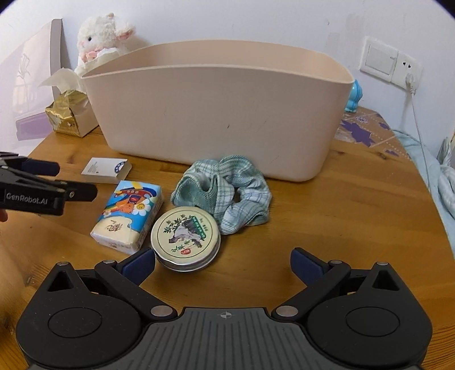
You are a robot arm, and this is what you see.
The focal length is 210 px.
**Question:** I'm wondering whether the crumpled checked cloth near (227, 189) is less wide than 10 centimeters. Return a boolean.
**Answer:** true

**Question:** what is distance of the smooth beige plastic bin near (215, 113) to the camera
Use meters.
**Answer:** ~0.164 meters

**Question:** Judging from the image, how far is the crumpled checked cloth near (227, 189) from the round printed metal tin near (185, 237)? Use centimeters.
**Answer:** ~5.0 centimeters

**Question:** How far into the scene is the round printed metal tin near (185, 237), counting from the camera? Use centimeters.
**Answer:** ~15.4 centimeters

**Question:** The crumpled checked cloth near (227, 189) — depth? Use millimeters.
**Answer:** ~170 millimeters

